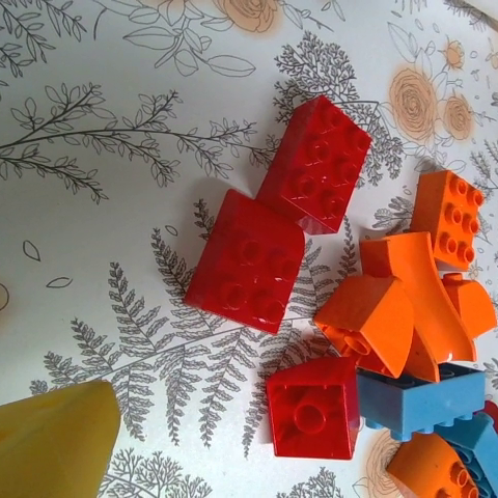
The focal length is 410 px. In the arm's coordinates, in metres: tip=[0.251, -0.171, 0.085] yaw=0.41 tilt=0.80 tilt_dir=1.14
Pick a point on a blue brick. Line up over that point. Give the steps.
Blue brick: pixel (406, 405)
Spot straight below the gripper: (199, 351)
Offset right in the picture ≈ 0.080 m
Offset up in the picture ≈ -0.028 m
Picture right, in the arm's axes = (cos(yaw), sin(yaw)) = (cos(0.41), sin(0.41)) = (0.917, 0.399)
Picture up, in the arm's axes = (-sin(yaw), cos(yaw)) = (-0.399, 0.917)
Move = offset right · picture right + offset up · picture up = 0.080 · (0.917, 0.399) + (-0.028) · (-0.399, 0.917) = (0.085, 0.006) m
New position = tip + move = (0.251, -0.171) + (0.085, 0.006) = (0.336, -0.165) m
Distance to move = √(0.085² + 0.006²) = 0.085 m
Lined up before moving (within 0.02 m)? 0.085 ≥ 0.02, so no
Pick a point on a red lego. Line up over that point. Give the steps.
Red lego: pixel (313, 171)
Spot straight below the gripper: (199, 351)
Offset right in the picture ≈ 0.038 m
Offset up in the picture ≈ 0.068 m
Picture right, in the arm's axes = (cos(yaw), sin(yaw)) = (cos(0.41), sin(0.41)) = (0.917, 0.399)
Picture up, in the arm's axes = (-sin(yaw), cos(yaw)) = (-0.399, 0.917)
Move = offset right · picture right + offset up · picture up = 0.038 · (0.917, 0.399) + 0.068 · (-0.399, 0.917) = (0.008, 0.078) m
New position = tip + move = (0.251, -0.171) + (0.008, 0.078) = (0.259, -0.093) m
Distance to move = √(0.008² + 0.078²) = 0.078 m
Lined up before moving (within 0.02 m)? 0.078 ≥ 0.02, so no
